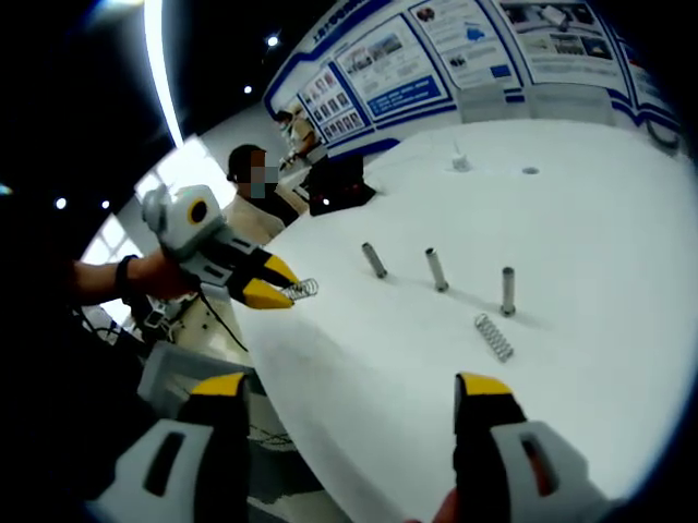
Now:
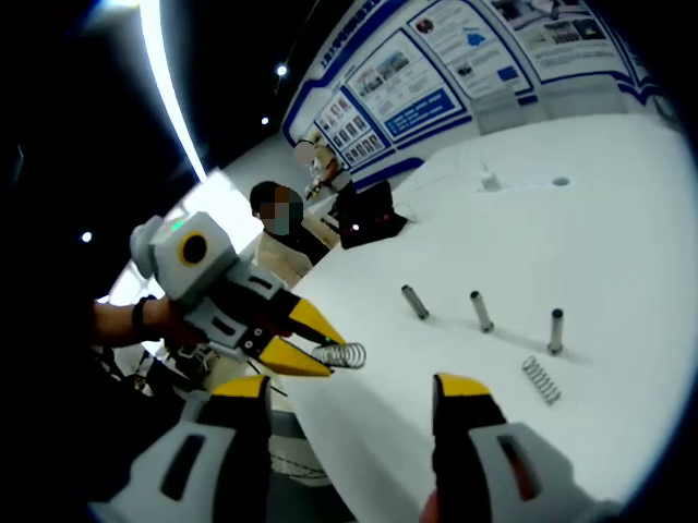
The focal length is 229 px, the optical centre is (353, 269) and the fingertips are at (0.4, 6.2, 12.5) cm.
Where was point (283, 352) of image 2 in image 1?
[259, 288]
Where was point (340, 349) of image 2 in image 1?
[299, 286]
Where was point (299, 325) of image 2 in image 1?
[271, 271]
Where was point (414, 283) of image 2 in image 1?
[374, 243]
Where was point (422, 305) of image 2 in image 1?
[381, 265]
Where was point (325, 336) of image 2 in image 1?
[290, 280]
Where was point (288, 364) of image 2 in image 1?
[263, 295]
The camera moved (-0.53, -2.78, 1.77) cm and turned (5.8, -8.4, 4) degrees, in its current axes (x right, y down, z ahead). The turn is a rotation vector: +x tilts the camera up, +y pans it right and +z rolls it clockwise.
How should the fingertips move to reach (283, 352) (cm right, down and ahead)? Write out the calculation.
Match in image 1: (259, 288)
Lens distortion: too large to triangulate
Depth by eye ≈ 14.1 cm
Right of the camera ≈ -4.7 cm
Down from the camera ≈ 5.5 cm
From the fingertips = (right, down, depth) − fingertips = (-4.7, 5.5, 14.1) − (0.4, 6.2, 12.5) = (-5.1, -0.7, 1.6) cm
Is that point where the fingertips would close? no
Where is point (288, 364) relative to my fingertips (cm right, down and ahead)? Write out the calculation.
Match in image 1: (263, 295)
Lens distortion: too large to triangulate
Depth by eye ≈ 13.6 cm
Right of the camera ≈ -4.2 cm
Down from the camera ≈ 6.2 cm
From the fingertips = (right, down, depth) − fingertips = (-4.2, 6.2, 13.6) − (0.4, 6.2, 12.5) = (-4.6, 0.0, 1.1) cm
Is that point where the fingertips would close? maybe
